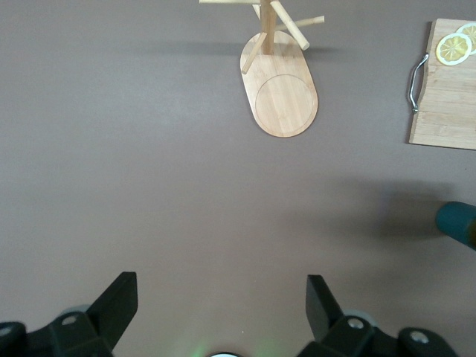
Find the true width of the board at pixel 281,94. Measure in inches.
I'd put it at 5.3 inches.
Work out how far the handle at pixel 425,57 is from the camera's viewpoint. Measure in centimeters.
The depth is 56.5 centimeters.
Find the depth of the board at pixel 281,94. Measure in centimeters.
59.6 centimeters, roughly.
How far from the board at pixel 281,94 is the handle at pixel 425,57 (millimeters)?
It comes to 290 millimeters.
